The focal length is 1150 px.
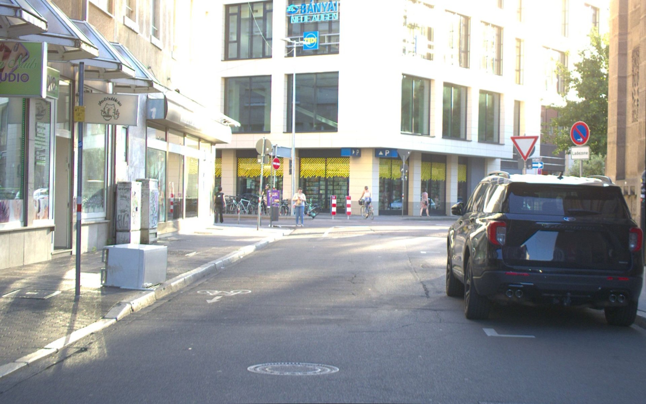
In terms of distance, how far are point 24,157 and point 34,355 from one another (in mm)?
9415

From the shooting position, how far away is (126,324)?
1304cm

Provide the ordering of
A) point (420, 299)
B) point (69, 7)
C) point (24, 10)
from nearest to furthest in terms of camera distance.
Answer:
point (24, 10) → point (420, 299) → point (69, 7)

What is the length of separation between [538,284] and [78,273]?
779cm

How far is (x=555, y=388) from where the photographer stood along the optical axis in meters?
9.13

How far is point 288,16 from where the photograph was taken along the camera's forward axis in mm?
67135

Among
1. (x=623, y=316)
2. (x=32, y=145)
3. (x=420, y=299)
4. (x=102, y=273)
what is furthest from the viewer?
(x=32, y=145)

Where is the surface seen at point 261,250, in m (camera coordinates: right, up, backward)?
(-1.43, -1.27, -27.74)

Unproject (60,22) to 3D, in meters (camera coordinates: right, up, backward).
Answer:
(-3.90, 2.61, -17.29)

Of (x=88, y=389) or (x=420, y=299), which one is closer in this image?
(x=88, y=389)

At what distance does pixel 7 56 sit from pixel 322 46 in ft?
164

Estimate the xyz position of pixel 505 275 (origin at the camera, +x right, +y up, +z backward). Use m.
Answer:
(2.02, -0.85, -12.65)

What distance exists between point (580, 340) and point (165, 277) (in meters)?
6.84

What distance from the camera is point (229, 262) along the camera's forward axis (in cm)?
2286

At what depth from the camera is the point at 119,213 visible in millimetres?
25671

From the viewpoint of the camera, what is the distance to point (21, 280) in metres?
16.2

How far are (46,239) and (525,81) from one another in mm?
60865

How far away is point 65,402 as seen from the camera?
8.25 m

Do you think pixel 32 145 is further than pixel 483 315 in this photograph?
Yes

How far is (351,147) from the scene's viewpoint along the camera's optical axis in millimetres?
64724

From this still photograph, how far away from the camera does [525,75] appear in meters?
77.3

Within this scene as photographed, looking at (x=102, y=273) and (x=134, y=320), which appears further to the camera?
(x=102, y=273)

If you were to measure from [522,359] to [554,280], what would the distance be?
2.17 metres
